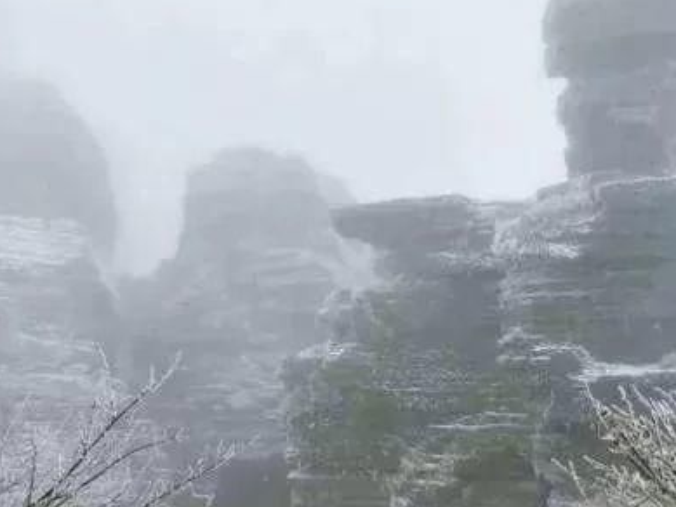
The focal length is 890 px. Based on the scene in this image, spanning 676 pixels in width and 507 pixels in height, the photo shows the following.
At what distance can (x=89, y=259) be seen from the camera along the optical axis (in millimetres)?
61396

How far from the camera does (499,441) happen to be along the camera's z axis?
93.0 ft

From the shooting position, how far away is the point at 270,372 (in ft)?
187

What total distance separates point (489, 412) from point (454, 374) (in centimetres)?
211

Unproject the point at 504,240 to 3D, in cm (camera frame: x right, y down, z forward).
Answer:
(649, -50, 3453)

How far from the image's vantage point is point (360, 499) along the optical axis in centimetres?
2991

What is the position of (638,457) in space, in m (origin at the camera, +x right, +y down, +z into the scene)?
(2.09, 1.42, 6.14)

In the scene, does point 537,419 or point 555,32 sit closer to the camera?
point 537,419

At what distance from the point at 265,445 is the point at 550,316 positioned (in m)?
27.3

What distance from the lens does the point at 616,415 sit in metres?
6.45

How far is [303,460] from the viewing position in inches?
1229

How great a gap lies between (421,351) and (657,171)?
12.7m

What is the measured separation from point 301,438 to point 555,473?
9.54 meters

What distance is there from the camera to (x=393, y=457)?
29840 millimetres

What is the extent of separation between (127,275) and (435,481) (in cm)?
5002

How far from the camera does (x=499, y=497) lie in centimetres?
2731

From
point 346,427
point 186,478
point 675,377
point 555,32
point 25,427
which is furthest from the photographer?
point 25,427

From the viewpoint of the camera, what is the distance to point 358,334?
33.7 metres

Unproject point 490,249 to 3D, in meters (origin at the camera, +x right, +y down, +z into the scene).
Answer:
(5.94, -0.17, 34.48)

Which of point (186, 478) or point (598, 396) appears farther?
point (598, 396)

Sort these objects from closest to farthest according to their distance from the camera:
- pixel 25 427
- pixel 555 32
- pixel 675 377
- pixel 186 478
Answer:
pixel 186 478
pixel 675 377
pixel 555 32
pixel 25 427

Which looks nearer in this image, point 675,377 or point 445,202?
point 675,377

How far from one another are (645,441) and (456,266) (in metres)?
27.9
